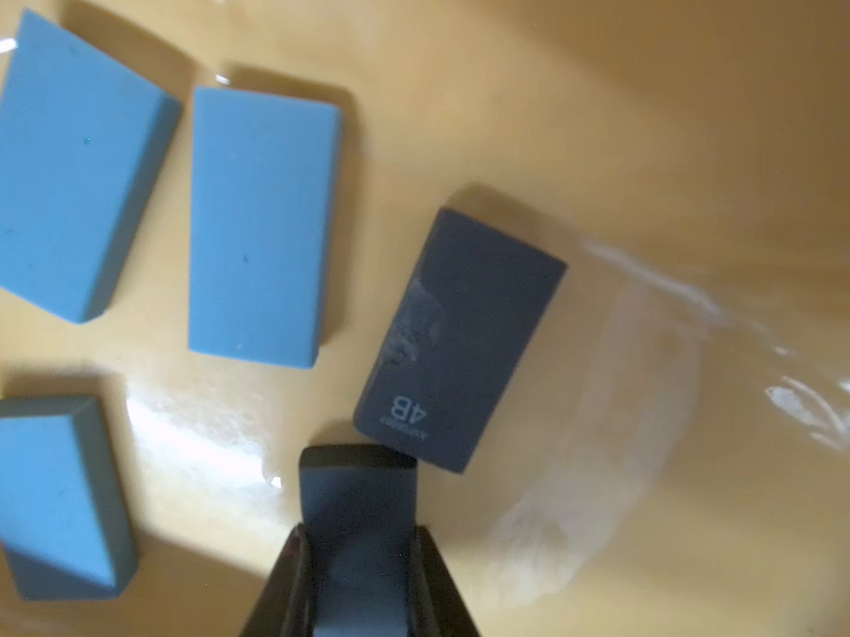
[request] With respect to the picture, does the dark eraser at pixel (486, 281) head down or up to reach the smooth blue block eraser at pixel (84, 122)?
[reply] Up
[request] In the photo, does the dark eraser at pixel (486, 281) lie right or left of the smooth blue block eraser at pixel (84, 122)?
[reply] Right
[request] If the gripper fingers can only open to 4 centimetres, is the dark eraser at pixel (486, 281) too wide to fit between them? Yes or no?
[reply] No
